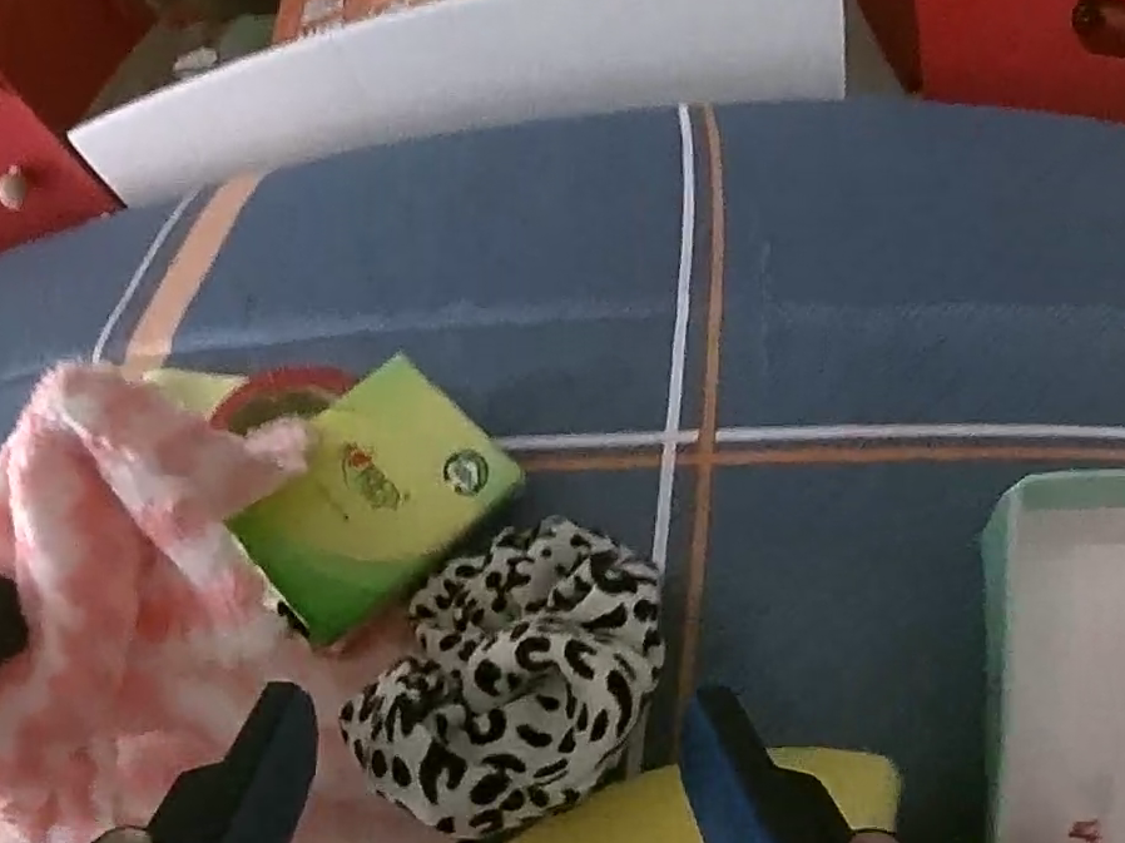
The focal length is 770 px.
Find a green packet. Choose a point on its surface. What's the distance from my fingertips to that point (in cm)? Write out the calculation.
Where the fingertips would meet: pixel (495, 707), depth ≈ 12.9 cm
Green packet: pixel (402, 475), depth ≈ 18.4 cm
Forward = object depth − fingertip depth = 18.4 − 12.9 = 5.5 cm
Right of the fingertips ≈ -2.2 cm
Down from the fingertips ≈ -4.1 cm
Distance = √(forward² + right² + down²) = √(5.5² + (-2.2)² + (-4.1)²) = 7.2 cm
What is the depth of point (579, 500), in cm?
19.7
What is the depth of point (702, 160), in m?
0.243
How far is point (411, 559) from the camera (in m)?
0.180
